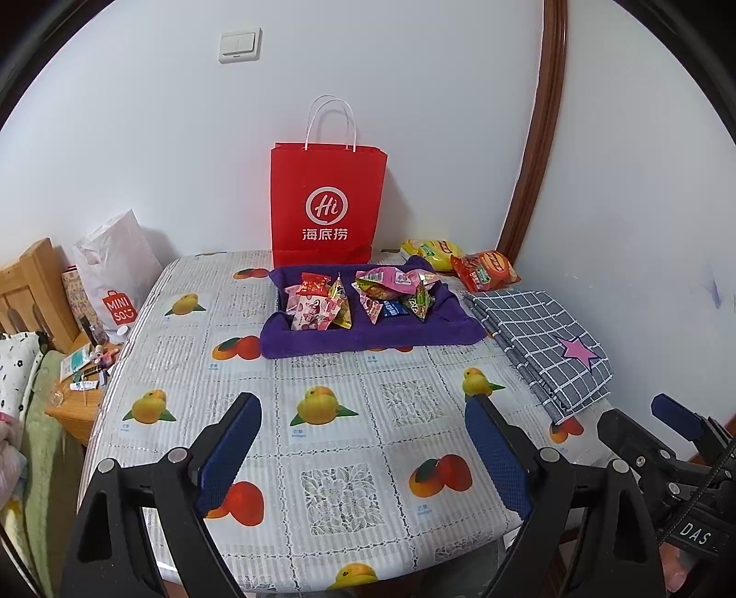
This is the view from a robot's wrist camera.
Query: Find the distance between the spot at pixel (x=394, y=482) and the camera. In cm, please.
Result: Its depth is about 28.4cm.
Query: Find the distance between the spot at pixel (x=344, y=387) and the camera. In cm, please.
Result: Depth: 39.1cm.
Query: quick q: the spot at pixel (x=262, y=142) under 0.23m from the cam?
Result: No.
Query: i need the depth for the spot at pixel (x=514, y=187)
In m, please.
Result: 0.721m, roughly.
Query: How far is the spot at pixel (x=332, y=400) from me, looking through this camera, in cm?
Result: 37.0cm, roughly.
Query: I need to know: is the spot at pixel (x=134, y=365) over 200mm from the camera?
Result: Yes.
